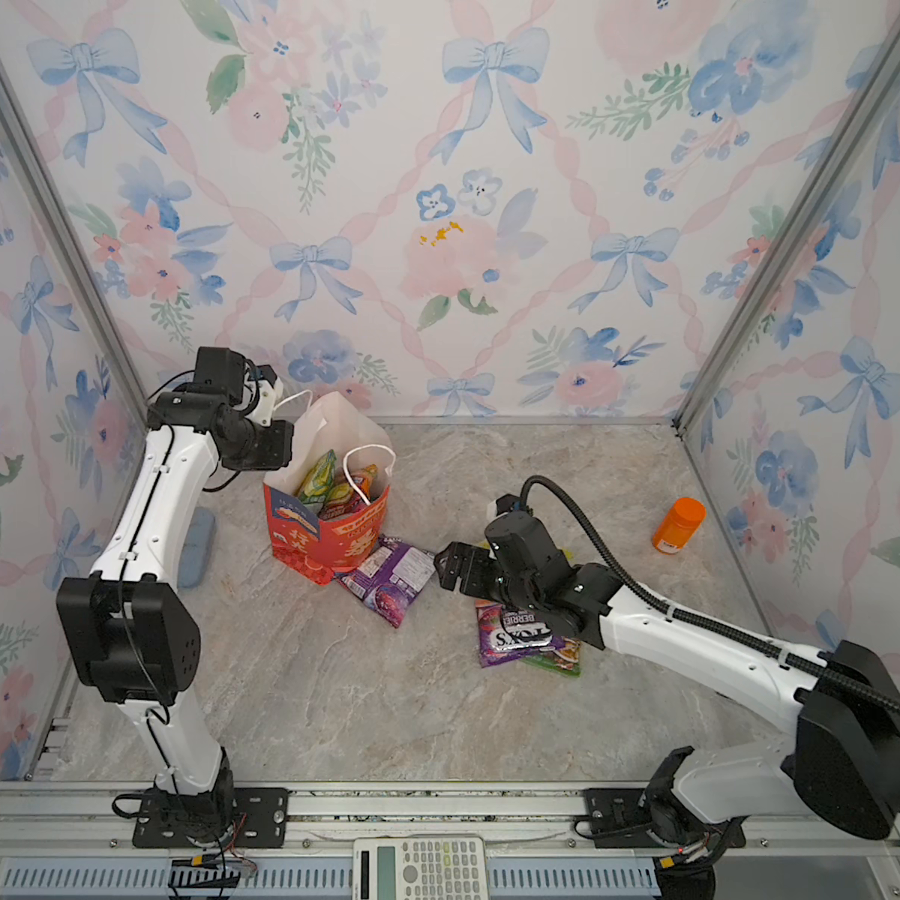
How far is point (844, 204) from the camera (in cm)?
84.5
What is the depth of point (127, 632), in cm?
50.6
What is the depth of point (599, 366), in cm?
116.5
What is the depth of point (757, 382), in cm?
104.2
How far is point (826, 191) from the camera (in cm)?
85.5
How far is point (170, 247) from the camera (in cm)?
96.2
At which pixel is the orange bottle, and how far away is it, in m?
(684, 518), 0.950 m
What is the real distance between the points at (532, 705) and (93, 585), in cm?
65.9
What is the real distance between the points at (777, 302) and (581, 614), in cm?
78.0
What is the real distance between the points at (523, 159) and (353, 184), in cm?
26.5
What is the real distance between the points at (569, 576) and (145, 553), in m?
0.46
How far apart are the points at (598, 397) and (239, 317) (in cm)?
77.6
